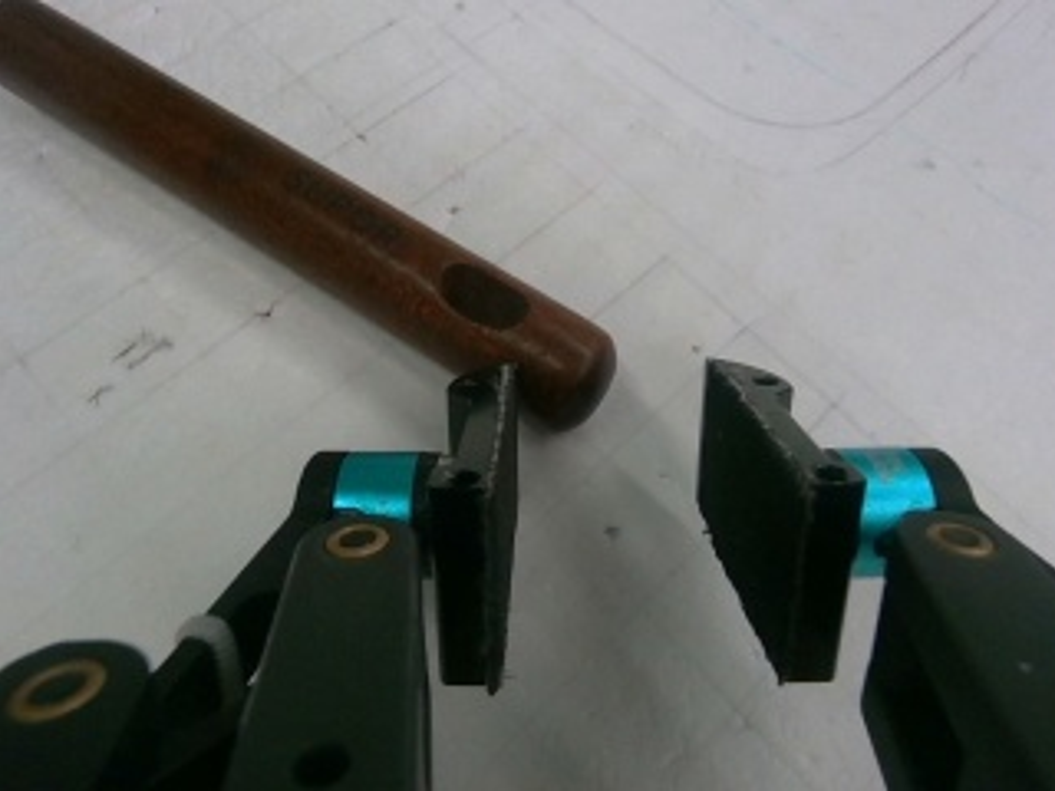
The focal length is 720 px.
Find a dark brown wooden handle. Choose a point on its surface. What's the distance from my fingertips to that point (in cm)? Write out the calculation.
Where the fingertips would meet: at (592, 436), depth: about 11.2 cm
Dark brown wooden handle: at (285, 205), depth: about 11.4 cm
Forward = object depth - fingertip depth = 11.4 - 11.2 = 0.2 cm
Right of the fingertips: about -4.9 cm
Down from the fingertips: about -3.7 cm
Distance = sqrt(forward^2 + right^2 + down^2) = sqrt(0.2^2 + (-4.9)^2 + (-3.7)^2) = 6.1 cm
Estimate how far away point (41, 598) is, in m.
0.103
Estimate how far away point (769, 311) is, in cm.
12.6
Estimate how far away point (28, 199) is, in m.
0.129
